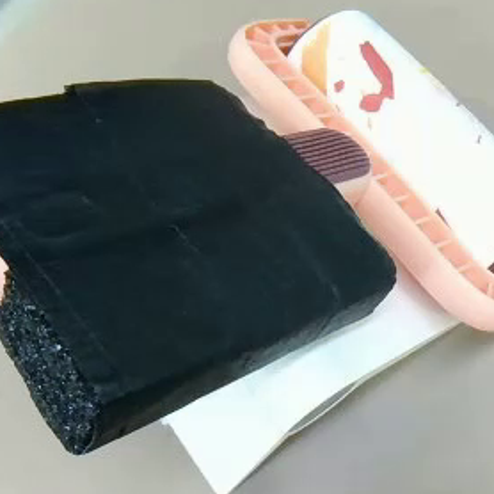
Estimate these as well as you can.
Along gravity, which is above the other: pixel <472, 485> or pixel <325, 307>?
Pixel <325, 307>.
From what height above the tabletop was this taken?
24.4 cm.
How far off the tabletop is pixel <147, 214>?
13.0 cm.
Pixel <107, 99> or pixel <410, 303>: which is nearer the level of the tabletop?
Pixel <410, 303>.
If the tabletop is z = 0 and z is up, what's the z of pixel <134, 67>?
0.0 cm.
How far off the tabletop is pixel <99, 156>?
13.1 cm.
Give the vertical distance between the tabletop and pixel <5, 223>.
15.0 cm.
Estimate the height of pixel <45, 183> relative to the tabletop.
14.1 cm.
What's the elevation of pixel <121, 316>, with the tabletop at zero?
14.3 cm.
